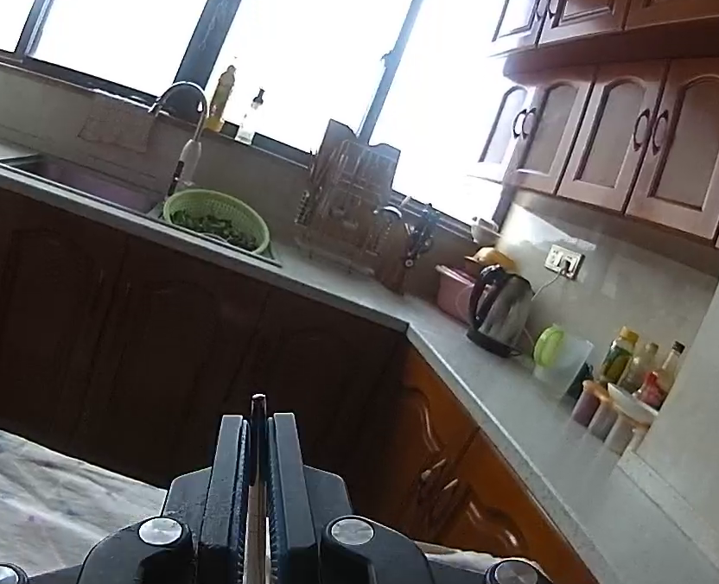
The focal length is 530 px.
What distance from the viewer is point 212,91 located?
5.694 ft

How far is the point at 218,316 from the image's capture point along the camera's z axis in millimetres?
1238

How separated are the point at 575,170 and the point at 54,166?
1.512 meters

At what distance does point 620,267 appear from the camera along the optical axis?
4.756 feet

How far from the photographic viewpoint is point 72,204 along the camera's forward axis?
3.530 feet

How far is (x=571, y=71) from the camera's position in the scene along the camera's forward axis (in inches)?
56.90

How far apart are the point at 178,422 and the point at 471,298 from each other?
0.856 meters

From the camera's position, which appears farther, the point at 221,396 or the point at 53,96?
the point at 53,96

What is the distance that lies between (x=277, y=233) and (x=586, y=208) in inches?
38.25

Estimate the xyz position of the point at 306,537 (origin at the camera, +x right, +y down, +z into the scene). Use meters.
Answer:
(-0.007, 0.038, 0.076)

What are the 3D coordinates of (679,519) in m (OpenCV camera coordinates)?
(0.587, 0.386, 0.757)

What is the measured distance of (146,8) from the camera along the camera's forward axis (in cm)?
164.5

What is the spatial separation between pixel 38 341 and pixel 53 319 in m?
0.079

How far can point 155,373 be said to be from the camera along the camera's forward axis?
124.7 centimetres

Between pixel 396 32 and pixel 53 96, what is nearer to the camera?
pixel 53 96

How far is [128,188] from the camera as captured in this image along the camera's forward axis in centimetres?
150.4

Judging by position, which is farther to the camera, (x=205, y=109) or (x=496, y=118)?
(x=496, y=118)
